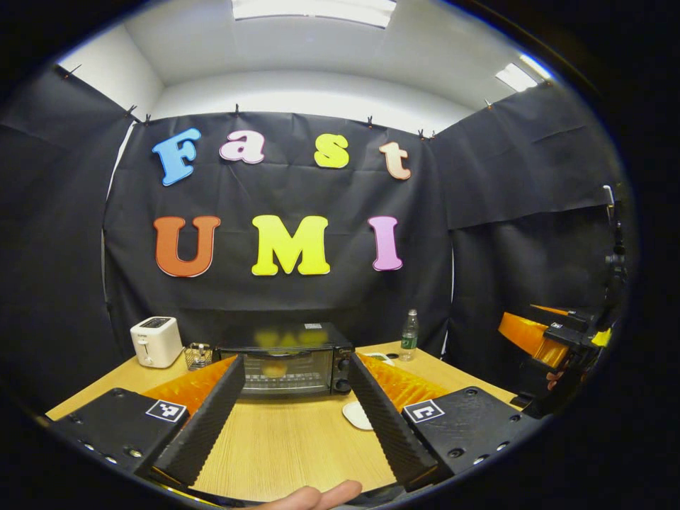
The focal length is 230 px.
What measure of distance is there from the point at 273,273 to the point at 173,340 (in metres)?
0.489

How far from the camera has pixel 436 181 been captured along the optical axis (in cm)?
113.9

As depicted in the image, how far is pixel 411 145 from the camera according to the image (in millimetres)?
1124

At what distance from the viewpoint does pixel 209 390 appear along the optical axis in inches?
3.17

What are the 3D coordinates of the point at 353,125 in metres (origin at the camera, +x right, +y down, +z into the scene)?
(0.105, -0.772, 1.019)

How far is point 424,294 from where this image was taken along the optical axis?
41.74 inches

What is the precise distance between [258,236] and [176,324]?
0.507 metres

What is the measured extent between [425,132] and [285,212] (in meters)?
1.139

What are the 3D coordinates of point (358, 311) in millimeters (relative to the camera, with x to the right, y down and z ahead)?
(87, 274, 951)

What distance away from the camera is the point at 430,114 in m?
1.159

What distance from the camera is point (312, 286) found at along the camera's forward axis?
89.9 cm

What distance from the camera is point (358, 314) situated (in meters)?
0.950

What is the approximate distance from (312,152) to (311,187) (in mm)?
211

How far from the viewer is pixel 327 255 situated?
0.934m

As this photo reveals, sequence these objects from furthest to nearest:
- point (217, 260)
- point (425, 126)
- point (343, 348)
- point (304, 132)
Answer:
1. point (425, 126)
2. point (304, 132)
3. point (217, 260)
4. point (343, 348)

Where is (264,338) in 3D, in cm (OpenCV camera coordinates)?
(-17.2, 22.5, 48.1)

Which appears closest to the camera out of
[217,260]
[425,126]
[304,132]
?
[217,260]

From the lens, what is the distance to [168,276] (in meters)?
0.707

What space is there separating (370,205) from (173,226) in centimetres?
86.9

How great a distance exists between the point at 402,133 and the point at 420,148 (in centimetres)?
14.1

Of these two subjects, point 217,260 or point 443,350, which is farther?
point 443,350

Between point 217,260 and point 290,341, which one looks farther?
point 217,260

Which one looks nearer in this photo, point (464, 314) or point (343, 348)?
point (343, 348)
